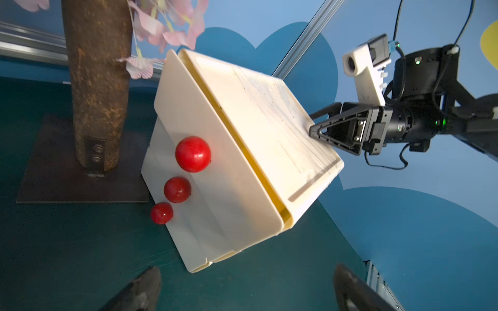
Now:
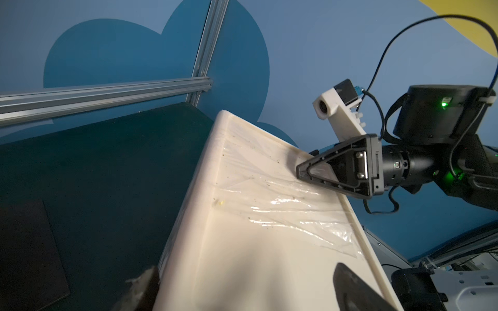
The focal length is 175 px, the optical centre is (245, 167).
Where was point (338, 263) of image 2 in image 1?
moved
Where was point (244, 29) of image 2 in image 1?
[323, 59]
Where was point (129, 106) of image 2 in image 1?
hidden
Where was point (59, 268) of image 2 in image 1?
[147, 183]
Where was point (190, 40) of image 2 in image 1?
[274, 57]
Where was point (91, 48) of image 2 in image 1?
[208, 46]
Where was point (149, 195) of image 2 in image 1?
hidden
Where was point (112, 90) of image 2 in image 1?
hidden
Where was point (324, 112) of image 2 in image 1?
moved
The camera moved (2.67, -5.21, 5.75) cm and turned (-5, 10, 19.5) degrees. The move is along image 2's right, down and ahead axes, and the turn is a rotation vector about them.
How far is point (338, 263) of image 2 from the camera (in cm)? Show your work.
Match in image 1: it moved, so can't triangulate
Depth by eye ~ 9.2 cm
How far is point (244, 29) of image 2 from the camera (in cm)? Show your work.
Match in image 1: (323, 59)
Lens distortion: small, but non-square pixels can throw off triangulation
Depth by eye ~ 50.9 cm
